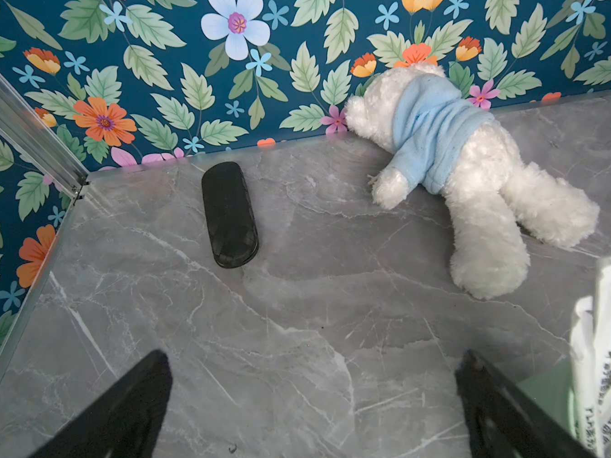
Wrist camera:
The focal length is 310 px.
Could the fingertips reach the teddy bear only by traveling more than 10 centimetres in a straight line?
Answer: Yes.
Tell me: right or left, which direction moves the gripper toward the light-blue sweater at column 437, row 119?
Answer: Right.
